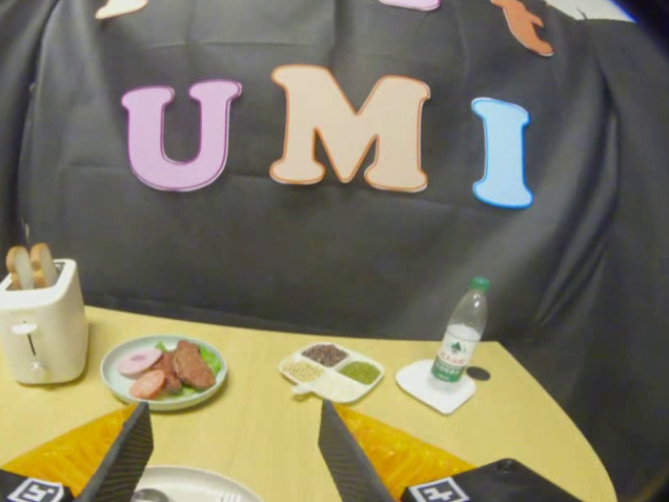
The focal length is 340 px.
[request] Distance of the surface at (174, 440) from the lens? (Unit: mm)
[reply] Along the camera's viewing axis, the surface at (174, 440) is 339 millimeters out.
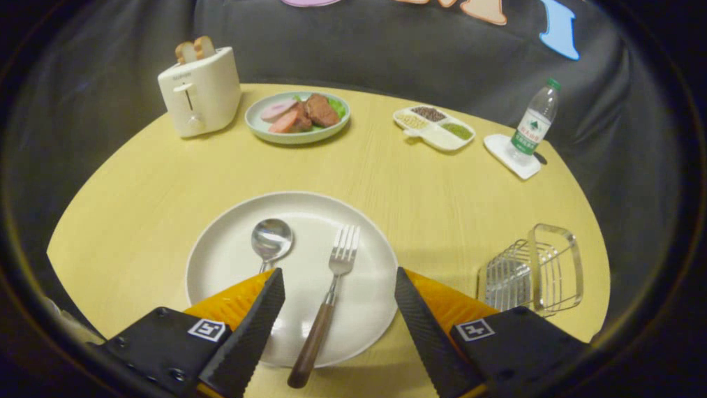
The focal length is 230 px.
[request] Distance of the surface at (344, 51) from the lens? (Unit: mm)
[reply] Along the camera's viewing axis, the surface at (344, 51) is 545 millimeters out.
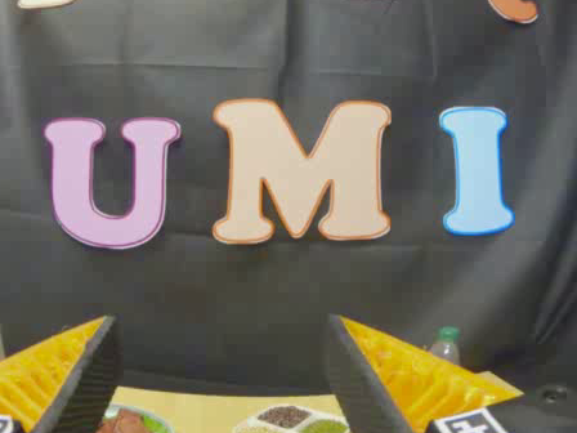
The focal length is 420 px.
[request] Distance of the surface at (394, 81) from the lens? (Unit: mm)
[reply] Along the camera's viewing axis, the surface at (394, 81) is 832 millimeters out.
